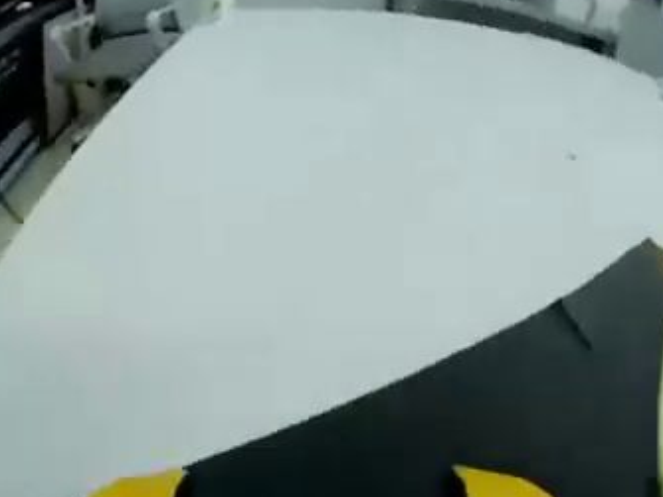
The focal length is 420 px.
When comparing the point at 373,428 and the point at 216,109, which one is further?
the point at 216,109

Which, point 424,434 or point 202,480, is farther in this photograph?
point 424,434

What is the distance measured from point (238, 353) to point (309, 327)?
0.039 metres

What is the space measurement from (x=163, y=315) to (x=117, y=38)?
87.03 inches

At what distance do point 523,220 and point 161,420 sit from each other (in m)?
0.274

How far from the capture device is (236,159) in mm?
330

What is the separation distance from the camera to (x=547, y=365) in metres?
0.202

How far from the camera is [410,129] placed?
0.383 meters

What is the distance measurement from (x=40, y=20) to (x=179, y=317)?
2.170m

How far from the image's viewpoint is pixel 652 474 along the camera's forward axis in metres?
0.149

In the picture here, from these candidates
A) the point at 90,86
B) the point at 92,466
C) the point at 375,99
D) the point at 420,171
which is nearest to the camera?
the point at 92,466

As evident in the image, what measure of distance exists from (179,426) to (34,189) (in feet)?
6.379

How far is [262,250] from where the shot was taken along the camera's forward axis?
0.255 metres

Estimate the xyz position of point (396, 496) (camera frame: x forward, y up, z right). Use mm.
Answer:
(152, -102, 28)

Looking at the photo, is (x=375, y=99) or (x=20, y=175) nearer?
(x=375, y=99)

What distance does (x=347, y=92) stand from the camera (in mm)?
442

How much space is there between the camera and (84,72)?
1.451m

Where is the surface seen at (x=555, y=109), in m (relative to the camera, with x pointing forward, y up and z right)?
(0.479, 0.188, 0.294)

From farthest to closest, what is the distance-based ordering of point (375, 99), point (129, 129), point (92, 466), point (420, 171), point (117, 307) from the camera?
point (375, 99) → point (129, 129) → point (420, 171) → point (117, 307) → point (92, 466)

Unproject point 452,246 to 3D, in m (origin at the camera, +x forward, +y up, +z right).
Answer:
(0.267, 0.002, 0.079)

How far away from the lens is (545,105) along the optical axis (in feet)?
1.580

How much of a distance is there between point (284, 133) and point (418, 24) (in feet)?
1.817

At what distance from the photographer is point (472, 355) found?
0.205 metres
